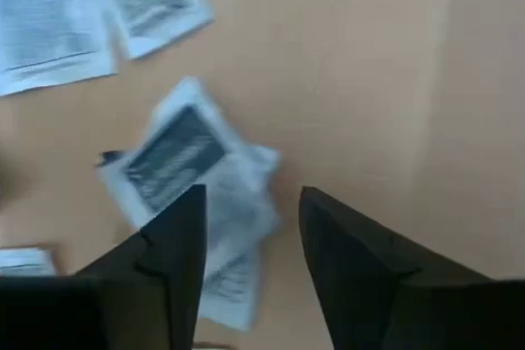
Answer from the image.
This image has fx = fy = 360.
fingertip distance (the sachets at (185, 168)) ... 3 cm
